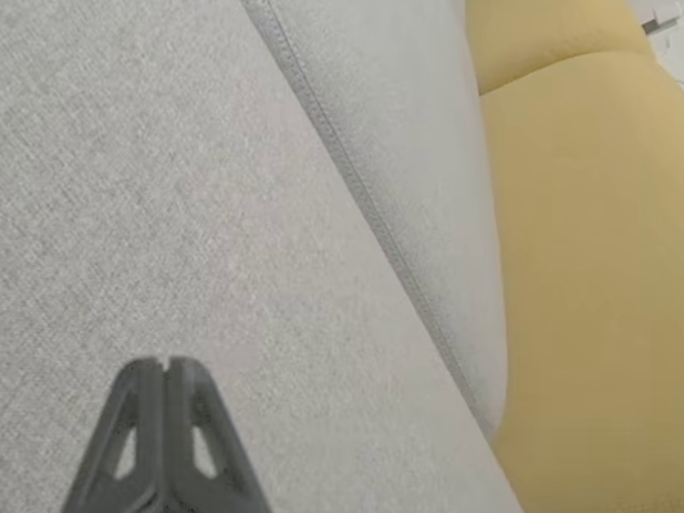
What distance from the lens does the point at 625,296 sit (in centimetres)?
100.6

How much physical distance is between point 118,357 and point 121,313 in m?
0.013

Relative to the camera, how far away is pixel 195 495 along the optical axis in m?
0.074

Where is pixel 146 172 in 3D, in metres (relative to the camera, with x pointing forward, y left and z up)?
(0.229, 0.061, 0.027)

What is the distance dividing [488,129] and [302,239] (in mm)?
1292

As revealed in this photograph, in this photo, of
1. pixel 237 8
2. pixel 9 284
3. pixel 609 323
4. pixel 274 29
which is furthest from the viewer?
pixel 609 323

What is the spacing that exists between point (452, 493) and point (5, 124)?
0.951ft

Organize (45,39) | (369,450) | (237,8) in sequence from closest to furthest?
1. (45,39)
2. (369,450)
3. (237,8)

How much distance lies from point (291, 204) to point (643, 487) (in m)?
0.601

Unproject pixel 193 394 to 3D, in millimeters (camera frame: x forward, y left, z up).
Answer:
(94, 19, -17)

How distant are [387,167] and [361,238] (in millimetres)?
259

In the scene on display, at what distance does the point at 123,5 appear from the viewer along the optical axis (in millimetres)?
258

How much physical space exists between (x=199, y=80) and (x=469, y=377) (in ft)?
1.810

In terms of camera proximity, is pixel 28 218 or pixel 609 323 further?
pixel 609 323

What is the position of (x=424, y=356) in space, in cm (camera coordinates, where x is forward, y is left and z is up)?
(44.3, -4.4, -5.6)

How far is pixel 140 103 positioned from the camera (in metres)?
0.242

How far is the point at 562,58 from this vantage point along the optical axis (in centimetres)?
172.5

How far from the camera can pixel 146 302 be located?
20.6 centimetres

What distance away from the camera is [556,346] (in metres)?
0.985

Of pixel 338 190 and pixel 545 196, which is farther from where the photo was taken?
pixel 545 196

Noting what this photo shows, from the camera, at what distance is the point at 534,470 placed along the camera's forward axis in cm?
83.7

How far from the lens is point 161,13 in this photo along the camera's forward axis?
0.284 m
